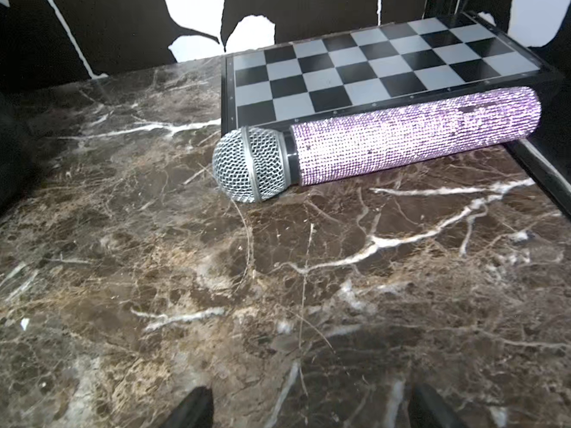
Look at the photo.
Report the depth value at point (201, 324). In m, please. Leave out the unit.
0.171

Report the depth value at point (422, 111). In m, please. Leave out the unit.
0.204

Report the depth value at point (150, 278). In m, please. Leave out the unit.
0.197

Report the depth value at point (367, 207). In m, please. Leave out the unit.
0.207

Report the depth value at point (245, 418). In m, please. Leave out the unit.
0.138

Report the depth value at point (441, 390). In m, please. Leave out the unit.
0.131

